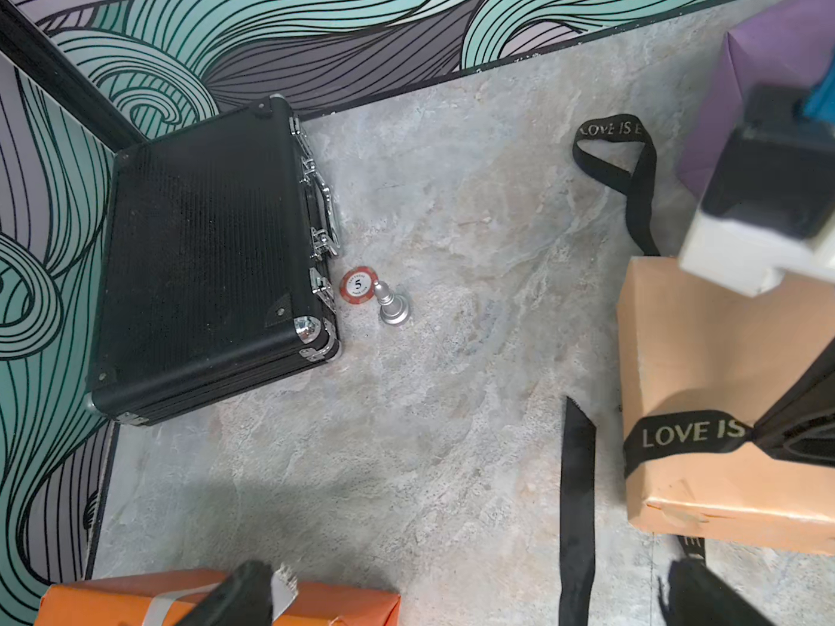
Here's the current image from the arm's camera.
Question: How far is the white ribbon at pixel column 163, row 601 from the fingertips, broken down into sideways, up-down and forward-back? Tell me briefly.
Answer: 163 mm left, 123 mm down and 72 mm forward in the hand's frame.

